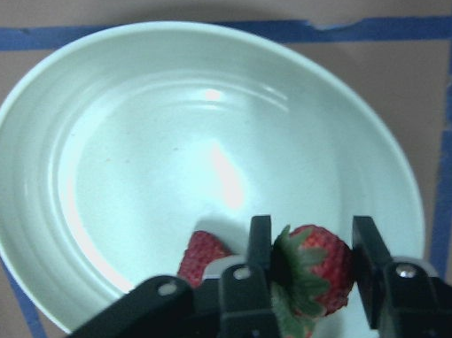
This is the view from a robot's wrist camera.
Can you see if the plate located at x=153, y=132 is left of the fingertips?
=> yes
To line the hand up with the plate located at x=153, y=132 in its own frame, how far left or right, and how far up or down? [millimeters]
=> left 72 millimeters / up 36 millimeters
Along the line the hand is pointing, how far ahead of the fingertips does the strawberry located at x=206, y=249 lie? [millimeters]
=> 36 millimeters
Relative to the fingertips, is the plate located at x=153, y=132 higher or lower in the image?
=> higher
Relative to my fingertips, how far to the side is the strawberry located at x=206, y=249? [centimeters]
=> left 4.9 centimeters
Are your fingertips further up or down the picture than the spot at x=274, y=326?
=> up
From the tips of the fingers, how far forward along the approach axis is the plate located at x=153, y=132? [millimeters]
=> 37 millimeters
